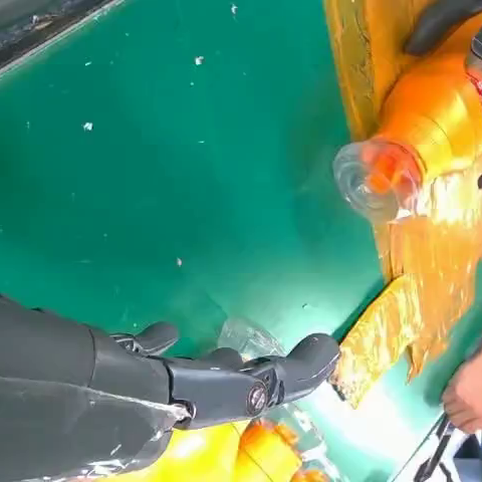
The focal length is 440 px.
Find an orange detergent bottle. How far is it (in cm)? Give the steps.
Location: (447, 115)
Edge pixels: (398, 79), (467, 166)
Apparent size = sqrt((467 - 398)^2 + (166 - 79)^2) = 111 px
Actual size: about 7.7 cm
Depth = focal length * actual size / apparent size = 440 * 7.7 / 111 = 30.5 cm
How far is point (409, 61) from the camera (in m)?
0.313
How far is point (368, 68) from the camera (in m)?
0.291
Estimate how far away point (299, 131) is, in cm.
27.5
